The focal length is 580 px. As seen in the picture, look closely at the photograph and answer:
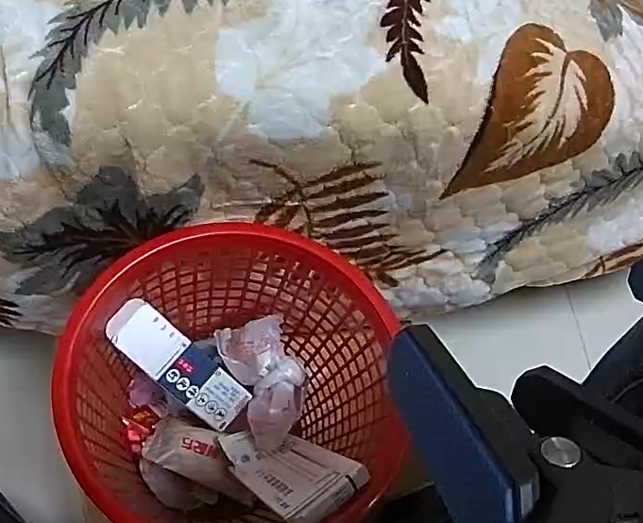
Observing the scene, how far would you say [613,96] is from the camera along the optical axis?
393 mm

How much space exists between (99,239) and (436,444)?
301 mm

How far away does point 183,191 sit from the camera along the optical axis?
0.331 m

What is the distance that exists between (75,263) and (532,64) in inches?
13.51

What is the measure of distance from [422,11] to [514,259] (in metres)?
0.230

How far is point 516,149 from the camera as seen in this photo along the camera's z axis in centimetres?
38.1

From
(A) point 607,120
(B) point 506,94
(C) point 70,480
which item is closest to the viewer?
(B) point 506,94

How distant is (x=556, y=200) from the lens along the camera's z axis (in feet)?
1.430

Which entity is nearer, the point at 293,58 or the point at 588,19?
the point at 293,58

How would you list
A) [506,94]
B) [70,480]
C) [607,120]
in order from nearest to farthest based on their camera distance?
[506,94] < [607,120] < [70,480]

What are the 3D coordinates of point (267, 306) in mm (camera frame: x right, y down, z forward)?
(-39, 33, 424)

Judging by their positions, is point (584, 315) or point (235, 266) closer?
point (235, 266)

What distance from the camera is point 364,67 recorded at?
12.77 inches

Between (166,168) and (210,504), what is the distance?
0.247m

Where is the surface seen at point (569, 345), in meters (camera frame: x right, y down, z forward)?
(0.354, 0.125, 0.762)

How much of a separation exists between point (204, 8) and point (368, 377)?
0.250 m

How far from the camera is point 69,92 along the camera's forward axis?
271 millimetres

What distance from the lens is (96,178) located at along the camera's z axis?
1.002ft

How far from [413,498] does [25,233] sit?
1.397ft

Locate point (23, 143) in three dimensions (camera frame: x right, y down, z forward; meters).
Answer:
(-0.155, -0.060, 0.269)

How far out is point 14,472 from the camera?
0.520 metres

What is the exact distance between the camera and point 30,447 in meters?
0.538

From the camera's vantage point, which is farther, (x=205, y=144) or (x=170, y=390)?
(x=170, y=390)
